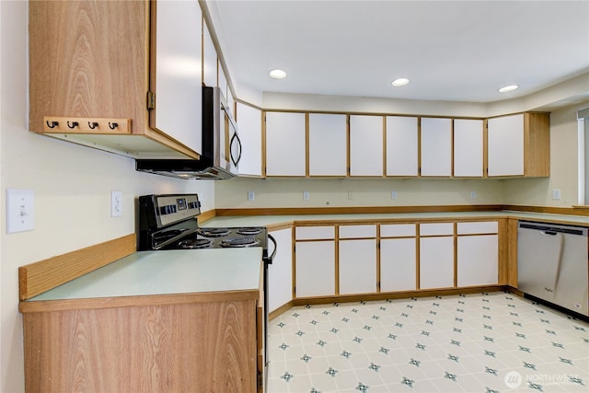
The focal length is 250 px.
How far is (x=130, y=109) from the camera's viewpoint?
0.71 m

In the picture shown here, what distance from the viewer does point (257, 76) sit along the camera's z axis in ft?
7.97

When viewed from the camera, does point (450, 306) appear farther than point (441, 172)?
No

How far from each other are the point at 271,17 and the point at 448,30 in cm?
122

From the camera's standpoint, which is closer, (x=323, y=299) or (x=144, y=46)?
(x=144, y=46)

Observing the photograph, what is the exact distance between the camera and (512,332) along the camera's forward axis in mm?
2025

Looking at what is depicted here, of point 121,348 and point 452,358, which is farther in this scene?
point 452,358

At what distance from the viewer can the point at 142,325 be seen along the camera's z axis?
720 mm

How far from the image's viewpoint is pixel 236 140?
1.83 meters

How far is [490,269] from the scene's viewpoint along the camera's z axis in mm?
2818

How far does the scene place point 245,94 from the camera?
8.35ft

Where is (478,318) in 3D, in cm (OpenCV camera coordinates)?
(163, 109, 226)

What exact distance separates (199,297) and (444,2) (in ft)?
6.55

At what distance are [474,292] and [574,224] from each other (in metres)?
1.12

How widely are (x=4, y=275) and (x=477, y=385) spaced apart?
7.19 feet

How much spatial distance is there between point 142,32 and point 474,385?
7.52 feet

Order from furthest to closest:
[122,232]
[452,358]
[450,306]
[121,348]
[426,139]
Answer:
[426,139] > [450,306] > [452,358] > [122,232] > [121,348]

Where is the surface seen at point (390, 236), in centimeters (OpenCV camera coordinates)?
(101, 42, 267)

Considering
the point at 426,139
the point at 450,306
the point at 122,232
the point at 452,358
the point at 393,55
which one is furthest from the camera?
the point at 426,139

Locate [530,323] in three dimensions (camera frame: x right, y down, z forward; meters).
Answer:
(2.00, 1.08, 2.16)

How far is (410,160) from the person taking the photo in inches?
117

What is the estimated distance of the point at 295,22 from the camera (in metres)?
1.67

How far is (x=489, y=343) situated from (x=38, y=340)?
2.54 metres
